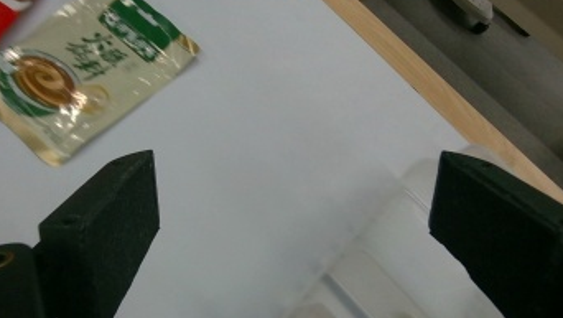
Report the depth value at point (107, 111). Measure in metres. 0.303 metres
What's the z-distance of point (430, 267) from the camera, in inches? 13.5 inches
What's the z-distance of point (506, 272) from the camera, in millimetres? 77 millimetres
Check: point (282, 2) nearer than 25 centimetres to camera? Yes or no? No
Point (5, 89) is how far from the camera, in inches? 10.9 inches
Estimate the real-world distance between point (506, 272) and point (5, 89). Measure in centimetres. 34.7 centimetres
